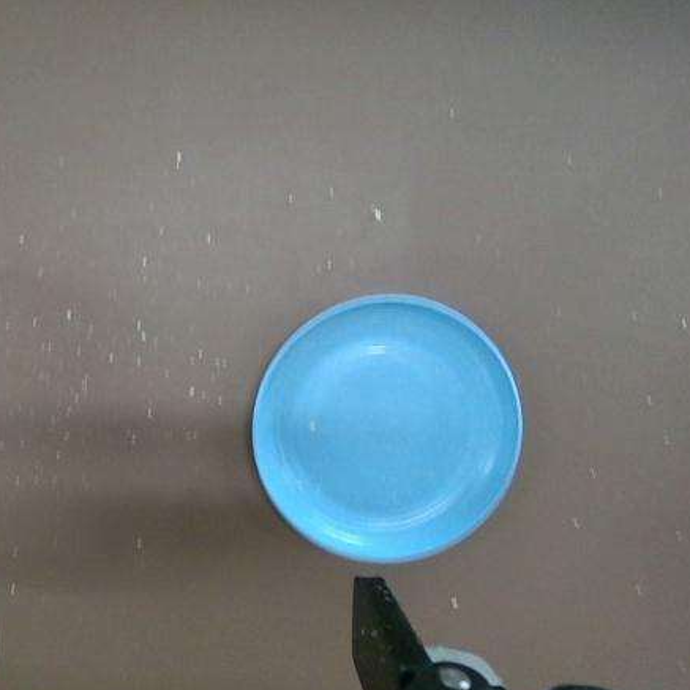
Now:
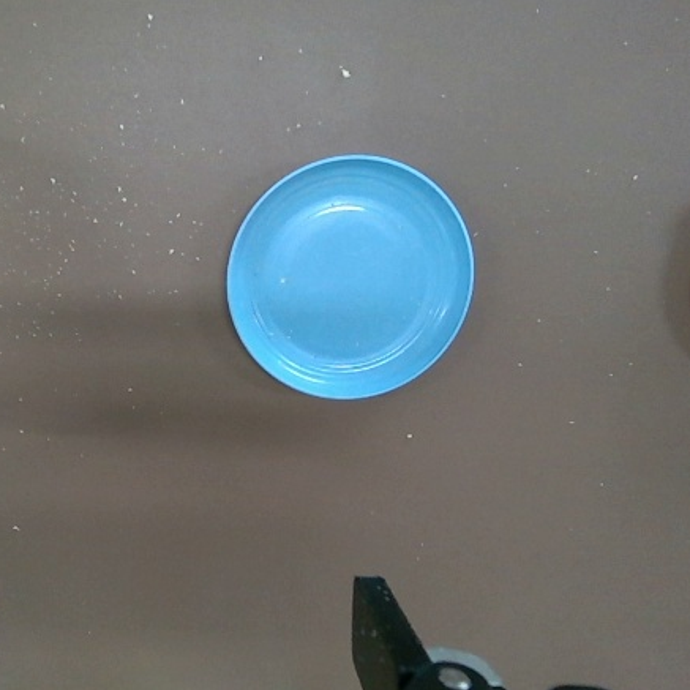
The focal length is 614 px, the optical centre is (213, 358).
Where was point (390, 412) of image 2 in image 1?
[433, 575]
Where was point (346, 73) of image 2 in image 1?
[379, 215]
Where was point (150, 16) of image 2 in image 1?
[179, 155]
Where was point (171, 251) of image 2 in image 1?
[191, 392]
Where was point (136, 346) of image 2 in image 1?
[149, 494]
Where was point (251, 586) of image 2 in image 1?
out of view
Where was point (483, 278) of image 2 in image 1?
[530, 427]
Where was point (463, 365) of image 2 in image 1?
[512, 522]
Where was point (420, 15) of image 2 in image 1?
[452, 161]
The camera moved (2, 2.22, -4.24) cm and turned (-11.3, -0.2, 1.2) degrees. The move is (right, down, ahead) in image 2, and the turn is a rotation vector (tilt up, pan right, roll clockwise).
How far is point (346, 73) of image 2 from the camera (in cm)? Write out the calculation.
In image 1: (379, 215)
Lens distortion: small
With the camera's turn undone = (379, 215) rotated by (11.3, 0.2, -1.2) degrees = (388, 75)
Shift in x = 388 − 346 = 42 px
Pixels from centre = 388 − 213 = 175 px
Depth = (focal length × move right − pixels from centre × move ahead) ÷ shift = (614 × 2 − 175 × (-4.24)) ÷ 42 = (1228 − (-742)) ÷ 42 = 1970 ÷ 42 = 46.9 cm
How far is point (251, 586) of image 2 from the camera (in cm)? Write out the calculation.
In image 1: out of view, so can't triangulate
Depth by eye ≈ 60.3 cm
